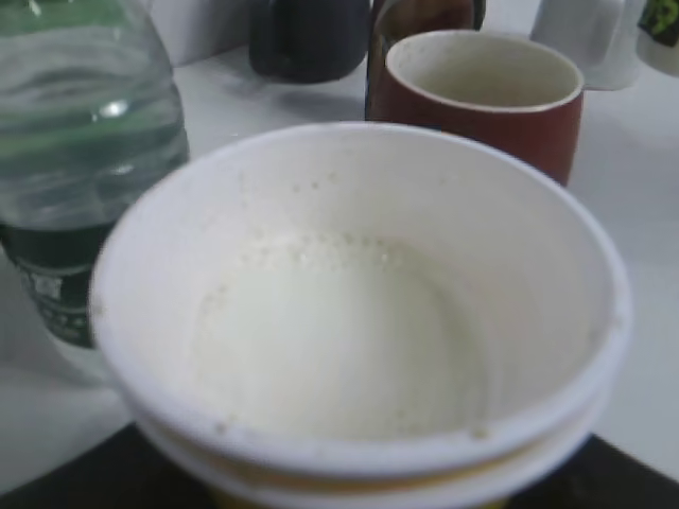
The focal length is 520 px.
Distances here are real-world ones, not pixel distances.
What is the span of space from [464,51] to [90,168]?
17.5cm

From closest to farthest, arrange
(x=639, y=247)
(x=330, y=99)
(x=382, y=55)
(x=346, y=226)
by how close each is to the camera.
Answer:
(x=346, y=226)
(x=639, y=247)
(x=382, y=55)
(x=330, y=99)

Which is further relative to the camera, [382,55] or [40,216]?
[382,55]

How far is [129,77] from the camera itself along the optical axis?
13.2 centimetres

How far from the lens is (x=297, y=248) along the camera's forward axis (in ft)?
0.377

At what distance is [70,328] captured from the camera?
0.160 metres

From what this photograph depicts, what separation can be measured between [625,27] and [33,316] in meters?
0.386

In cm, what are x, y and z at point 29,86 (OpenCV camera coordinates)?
(-7.2, -3.5, 12.3)

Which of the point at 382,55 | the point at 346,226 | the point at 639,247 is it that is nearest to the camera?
the point at 346,226

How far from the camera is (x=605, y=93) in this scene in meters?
0.376

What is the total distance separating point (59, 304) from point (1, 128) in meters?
0.054

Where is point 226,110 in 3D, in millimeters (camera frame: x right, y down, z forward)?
(-74, -83, 344)

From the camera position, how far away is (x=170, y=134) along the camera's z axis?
0.473ft

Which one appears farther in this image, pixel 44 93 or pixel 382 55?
pixel 382 55

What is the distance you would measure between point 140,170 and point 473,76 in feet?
0.551

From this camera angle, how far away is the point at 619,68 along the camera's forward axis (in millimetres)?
376

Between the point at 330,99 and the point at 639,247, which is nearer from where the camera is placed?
the point at 639,247

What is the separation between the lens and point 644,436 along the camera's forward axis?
175 mm

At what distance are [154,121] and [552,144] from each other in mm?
137

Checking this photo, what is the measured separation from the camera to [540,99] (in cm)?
22.9

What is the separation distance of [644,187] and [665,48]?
0.243 ft

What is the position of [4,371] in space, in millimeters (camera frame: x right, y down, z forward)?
(-118, 48, 186)

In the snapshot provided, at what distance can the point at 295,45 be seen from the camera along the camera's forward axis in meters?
0.359
